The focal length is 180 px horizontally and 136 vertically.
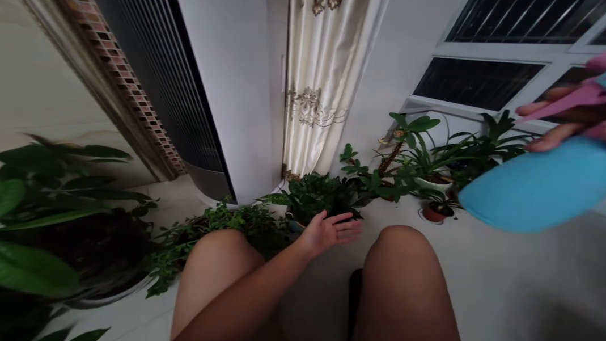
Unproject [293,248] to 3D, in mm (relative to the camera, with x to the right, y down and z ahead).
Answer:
(-16, 180, 321)

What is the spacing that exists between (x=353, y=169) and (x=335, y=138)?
8.27 inches

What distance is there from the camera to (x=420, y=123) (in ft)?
1.837

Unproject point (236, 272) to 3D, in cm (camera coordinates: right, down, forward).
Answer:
(-10.4, 21.3, 29.7)

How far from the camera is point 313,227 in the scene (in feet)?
1.130

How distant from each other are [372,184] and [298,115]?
1.569ft

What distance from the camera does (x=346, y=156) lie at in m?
0.883

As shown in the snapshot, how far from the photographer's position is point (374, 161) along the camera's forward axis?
4.175 feet

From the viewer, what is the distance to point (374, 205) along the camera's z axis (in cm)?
106.4

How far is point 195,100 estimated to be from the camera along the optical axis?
1.542 feet

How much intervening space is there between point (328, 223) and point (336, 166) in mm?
616

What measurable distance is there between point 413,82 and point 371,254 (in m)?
0.973

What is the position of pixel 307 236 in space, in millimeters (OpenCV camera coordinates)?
(9, 159, 333)

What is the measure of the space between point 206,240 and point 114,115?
2.736ft

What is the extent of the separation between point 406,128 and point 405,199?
0.714 m

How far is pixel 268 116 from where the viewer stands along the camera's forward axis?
640 millimetres

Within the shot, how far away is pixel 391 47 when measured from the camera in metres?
0.553

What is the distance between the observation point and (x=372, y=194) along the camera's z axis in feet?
2.173
